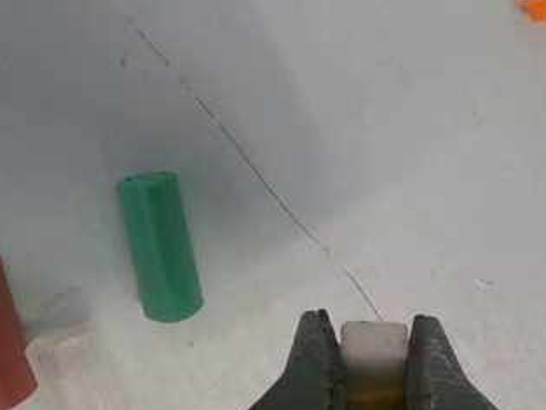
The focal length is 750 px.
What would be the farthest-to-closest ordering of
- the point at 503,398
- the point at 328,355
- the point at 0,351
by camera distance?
the point at 503,398
the point at 0,351
the point at 328,355

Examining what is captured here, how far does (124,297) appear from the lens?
169 millimetres

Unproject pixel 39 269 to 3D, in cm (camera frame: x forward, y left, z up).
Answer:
(16.4, 4.7, -1.4)

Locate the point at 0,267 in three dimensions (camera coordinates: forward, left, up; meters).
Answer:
(0.160, 0.054, -0.013)

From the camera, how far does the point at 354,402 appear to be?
0.10m

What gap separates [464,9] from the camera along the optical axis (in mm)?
172

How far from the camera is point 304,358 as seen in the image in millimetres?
114

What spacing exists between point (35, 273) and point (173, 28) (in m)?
0.06

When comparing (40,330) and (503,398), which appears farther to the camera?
(503,398)

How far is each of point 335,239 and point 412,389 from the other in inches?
3.09

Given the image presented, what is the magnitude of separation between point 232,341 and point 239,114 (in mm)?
52

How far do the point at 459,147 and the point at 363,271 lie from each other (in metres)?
0.04

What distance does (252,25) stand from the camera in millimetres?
164

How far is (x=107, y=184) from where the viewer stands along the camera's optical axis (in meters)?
0.16

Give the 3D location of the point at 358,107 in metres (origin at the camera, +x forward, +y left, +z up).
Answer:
(0.172, -0.020, 0.022)

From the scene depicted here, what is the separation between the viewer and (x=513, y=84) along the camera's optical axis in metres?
0.18

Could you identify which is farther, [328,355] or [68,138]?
[68,138]

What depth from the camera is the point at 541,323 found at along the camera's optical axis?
0.19 metres

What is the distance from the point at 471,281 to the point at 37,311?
3.99 inches

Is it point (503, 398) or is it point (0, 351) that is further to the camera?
point (503, 398)

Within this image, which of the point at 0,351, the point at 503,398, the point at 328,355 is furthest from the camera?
the point at 503,398

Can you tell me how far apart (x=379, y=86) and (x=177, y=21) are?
0.05 meters

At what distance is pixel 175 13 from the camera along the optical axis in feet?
0.53
